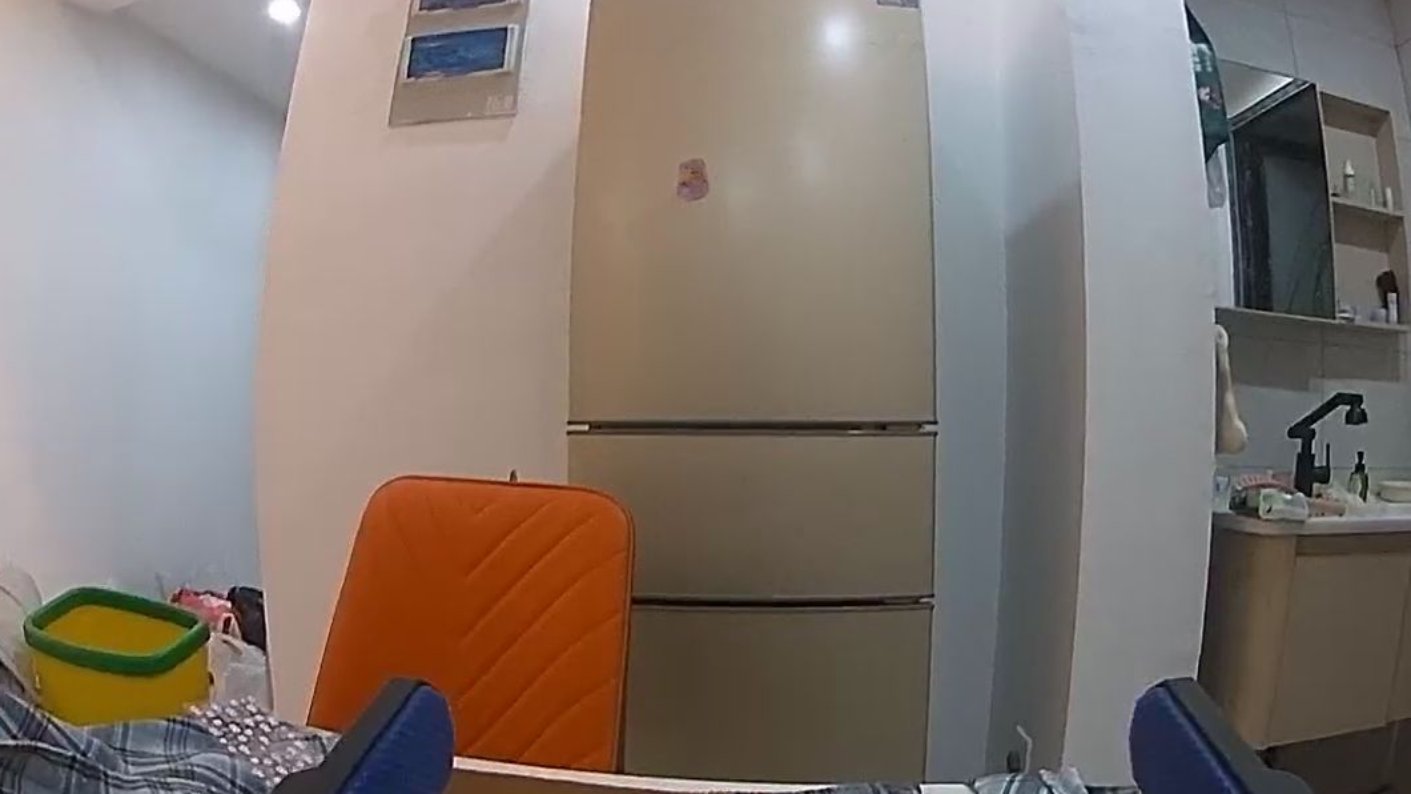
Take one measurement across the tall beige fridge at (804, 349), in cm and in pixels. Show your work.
True size ~ 51.2 cm
Endpoints: (571, 349), (932, 349)
Size in pixels = 932 - 571 = 361 px
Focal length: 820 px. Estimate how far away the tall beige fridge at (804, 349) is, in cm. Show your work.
Distance from the camera = focal length * true size / size in pixels = 820 * 51.2 / 361 = 116.3 cm
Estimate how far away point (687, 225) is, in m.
1.130
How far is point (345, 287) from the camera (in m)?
1.634
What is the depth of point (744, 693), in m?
1.141
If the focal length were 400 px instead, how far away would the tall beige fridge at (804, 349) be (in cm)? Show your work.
Distance from the camera = focal length * true size / size in pixels = 400 * 51.2 / 361 = 56.7 cm
